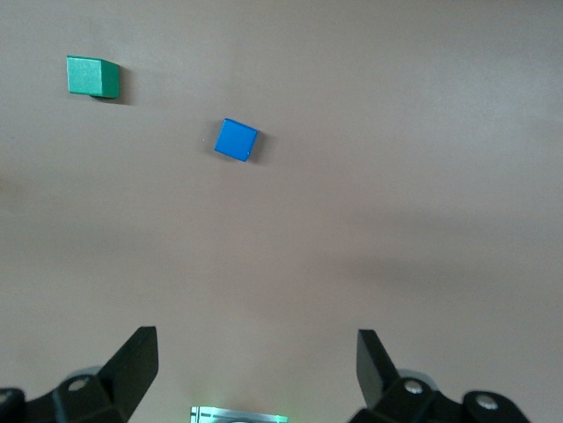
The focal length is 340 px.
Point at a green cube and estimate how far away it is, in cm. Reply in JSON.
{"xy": [92, 77], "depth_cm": 47.5}
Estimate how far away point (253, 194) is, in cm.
56.9
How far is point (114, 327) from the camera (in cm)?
63.2
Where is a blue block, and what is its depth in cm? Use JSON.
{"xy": [237, 137], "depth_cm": 50.2}
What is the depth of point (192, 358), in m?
0.648
